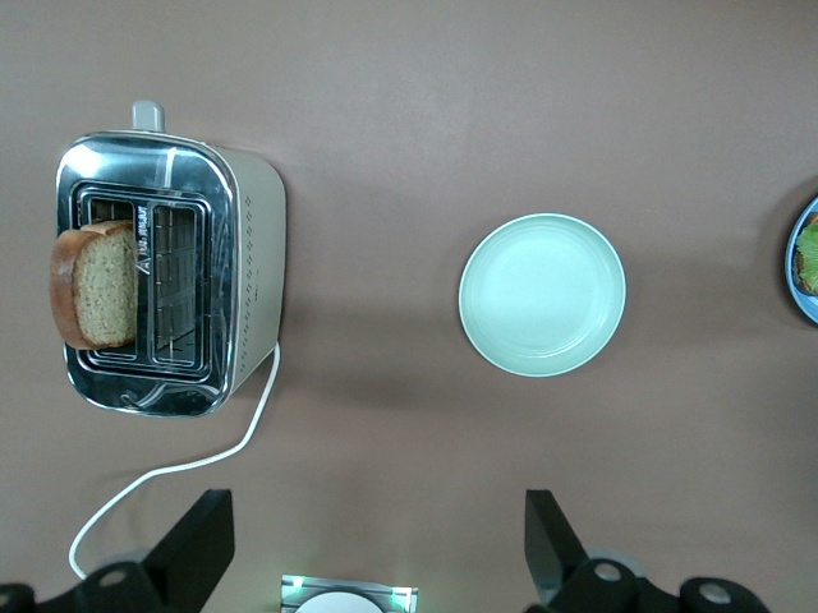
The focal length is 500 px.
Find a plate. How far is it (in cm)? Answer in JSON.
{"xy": [543, 280], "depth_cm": 60.2}
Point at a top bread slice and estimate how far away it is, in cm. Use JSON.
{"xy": [92, 287], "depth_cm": 39.8}
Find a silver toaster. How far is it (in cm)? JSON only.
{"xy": [202, 204], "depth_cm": 40.9}
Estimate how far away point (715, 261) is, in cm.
60.1
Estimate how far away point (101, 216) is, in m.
0.425
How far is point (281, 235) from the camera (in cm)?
56.4
